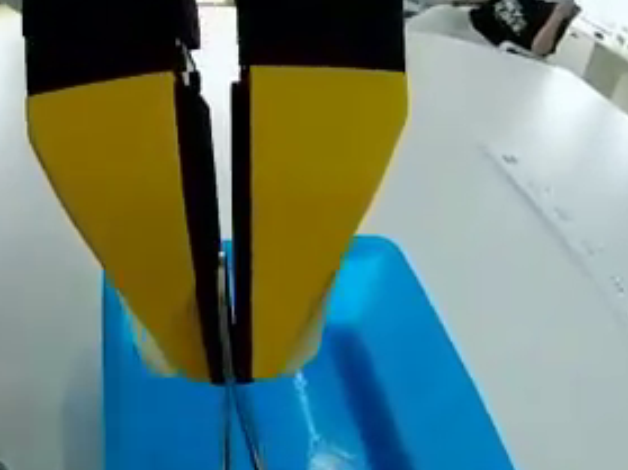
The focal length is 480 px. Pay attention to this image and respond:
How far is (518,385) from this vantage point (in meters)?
0.23

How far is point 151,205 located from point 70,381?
0.16m

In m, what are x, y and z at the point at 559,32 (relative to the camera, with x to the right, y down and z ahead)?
(1.193, -0.983, 1.924)

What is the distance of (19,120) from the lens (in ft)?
1.11

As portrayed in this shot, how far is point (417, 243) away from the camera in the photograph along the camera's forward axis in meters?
0.30

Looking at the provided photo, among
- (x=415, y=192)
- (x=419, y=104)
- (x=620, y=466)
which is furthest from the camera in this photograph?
(x=419, y=104)

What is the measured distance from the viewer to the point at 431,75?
0.61 metres

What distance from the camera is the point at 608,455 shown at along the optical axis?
198 mm

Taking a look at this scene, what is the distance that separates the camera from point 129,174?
0.191 ft

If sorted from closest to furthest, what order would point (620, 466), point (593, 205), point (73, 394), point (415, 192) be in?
point (73, 394) → point (620, 466) → point (415, 192) → point (593, 205)

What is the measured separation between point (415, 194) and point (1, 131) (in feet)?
1.09

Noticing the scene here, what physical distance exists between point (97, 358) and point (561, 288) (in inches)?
11.38

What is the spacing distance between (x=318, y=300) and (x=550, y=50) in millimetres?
2384

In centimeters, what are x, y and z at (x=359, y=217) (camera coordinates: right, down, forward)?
(0.6, -0.2, 6.5)

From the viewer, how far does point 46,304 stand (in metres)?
0.20

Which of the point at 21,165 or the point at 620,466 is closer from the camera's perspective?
the point at 620,466

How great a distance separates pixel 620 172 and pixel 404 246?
0.42m

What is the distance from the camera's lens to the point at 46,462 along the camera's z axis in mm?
145

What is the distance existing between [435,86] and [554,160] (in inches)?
7.06

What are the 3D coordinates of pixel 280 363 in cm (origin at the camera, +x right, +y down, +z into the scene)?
(-0.5, 2.0, 7.1)

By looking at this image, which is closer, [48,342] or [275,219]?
[275,219]

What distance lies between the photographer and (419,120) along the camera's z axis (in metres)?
0.47

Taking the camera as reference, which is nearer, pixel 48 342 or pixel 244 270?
pixel 244 270
